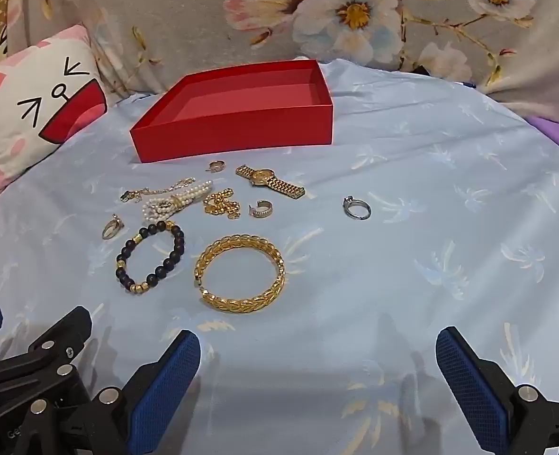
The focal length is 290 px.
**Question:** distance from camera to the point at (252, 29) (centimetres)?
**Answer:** 52.0 cm

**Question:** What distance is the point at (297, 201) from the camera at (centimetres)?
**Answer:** 24.1 cm

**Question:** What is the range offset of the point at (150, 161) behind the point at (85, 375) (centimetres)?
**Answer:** 20.7 cm

